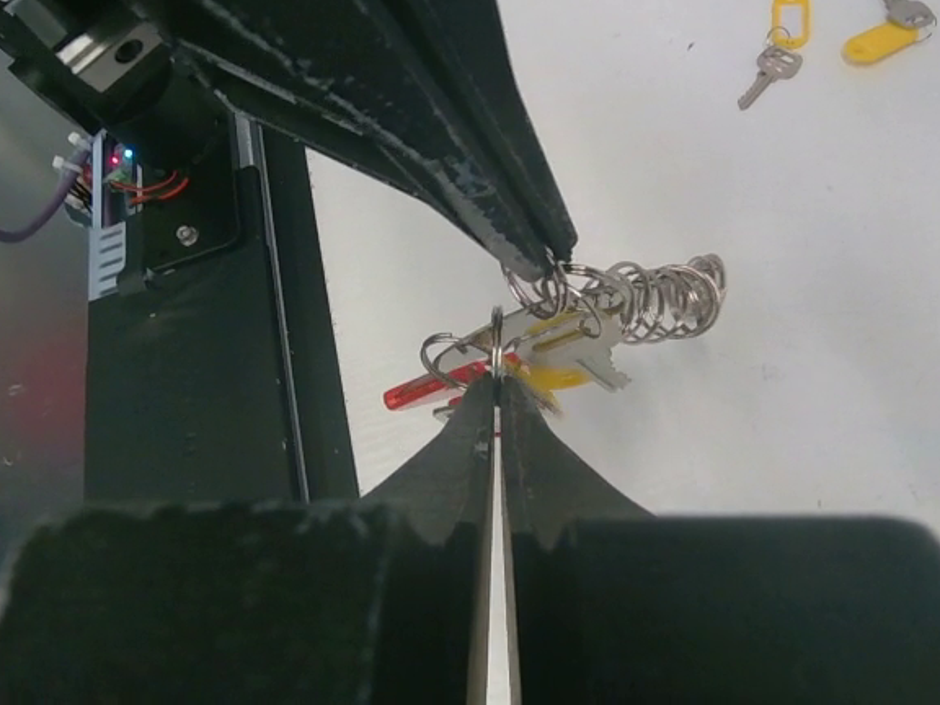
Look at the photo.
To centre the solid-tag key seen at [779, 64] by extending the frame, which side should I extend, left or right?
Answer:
right
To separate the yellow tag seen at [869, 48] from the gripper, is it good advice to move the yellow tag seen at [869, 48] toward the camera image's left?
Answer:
no
